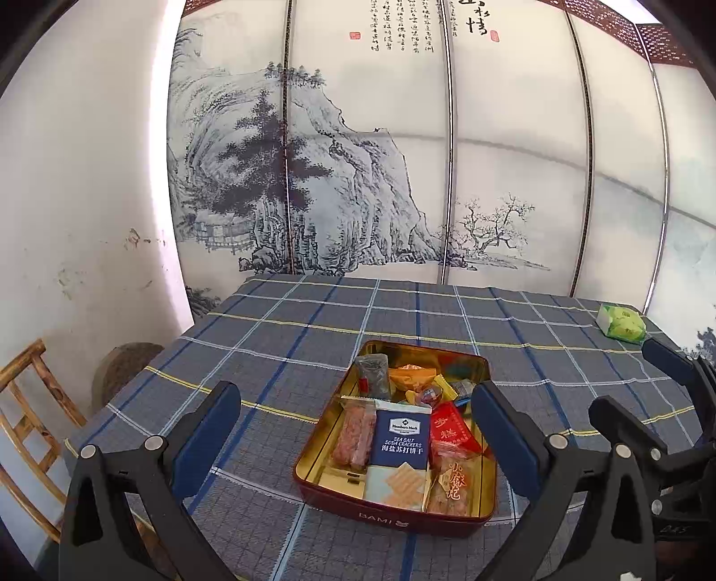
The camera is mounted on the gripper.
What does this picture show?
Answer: A tin of assorted packaged snacks sits on a checked tablecloth between black gripper jaws, with a folding screen painted with a Chinese landscape behind it.
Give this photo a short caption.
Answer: Robot gripper over a snack-filled tin
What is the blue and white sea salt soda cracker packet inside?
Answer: It is in the red and gold tin.
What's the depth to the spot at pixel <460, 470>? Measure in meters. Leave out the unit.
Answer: 0.222
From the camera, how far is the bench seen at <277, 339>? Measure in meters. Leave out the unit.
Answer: 0.479
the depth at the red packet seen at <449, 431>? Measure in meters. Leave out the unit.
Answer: 0.277
